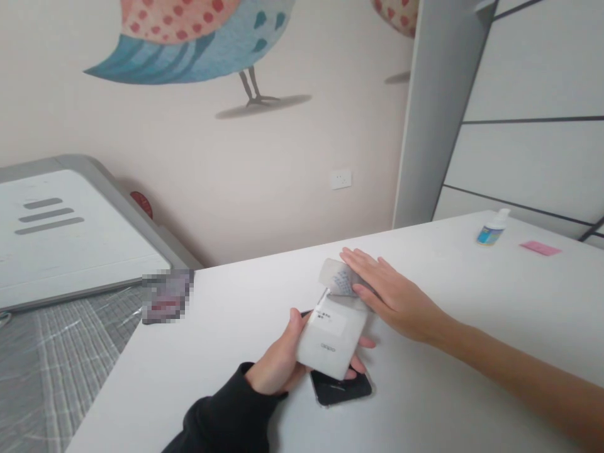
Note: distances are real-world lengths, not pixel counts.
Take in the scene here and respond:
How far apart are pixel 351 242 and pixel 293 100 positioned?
1.980 ft

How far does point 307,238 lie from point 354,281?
0.691m

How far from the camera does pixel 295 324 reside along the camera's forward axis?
213mm

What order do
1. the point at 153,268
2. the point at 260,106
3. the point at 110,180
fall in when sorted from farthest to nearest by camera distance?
the point at 153,268, the point at 260,106, the point at 110,180

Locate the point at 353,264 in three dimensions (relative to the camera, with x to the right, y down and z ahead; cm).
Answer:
(7.2, 7.2, 28.8)

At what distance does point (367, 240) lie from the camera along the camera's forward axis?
20.17 inches

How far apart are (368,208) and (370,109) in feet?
1.616

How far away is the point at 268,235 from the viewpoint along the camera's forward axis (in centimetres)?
92.8

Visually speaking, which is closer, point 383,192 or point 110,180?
point 110,180

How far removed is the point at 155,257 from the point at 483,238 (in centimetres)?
95.9

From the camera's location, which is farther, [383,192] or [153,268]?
[383,192]

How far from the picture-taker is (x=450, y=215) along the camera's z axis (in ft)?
2.622

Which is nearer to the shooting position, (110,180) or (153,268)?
(110,180)

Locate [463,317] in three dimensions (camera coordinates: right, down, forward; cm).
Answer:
(31.0, 23.6, 40.6)

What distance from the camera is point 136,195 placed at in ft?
2.241

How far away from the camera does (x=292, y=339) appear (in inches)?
8.19

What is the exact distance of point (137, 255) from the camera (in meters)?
0.677

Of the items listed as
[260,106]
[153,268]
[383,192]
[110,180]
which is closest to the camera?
[110,180]

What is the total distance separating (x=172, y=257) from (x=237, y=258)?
29.1 cm

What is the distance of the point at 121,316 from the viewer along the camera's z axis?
606mm

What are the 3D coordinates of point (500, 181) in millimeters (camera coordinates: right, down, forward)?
(583, -175, 641)

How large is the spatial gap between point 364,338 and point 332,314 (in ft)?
0.183

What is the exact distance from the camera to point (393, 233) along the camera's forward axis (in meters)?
0.533
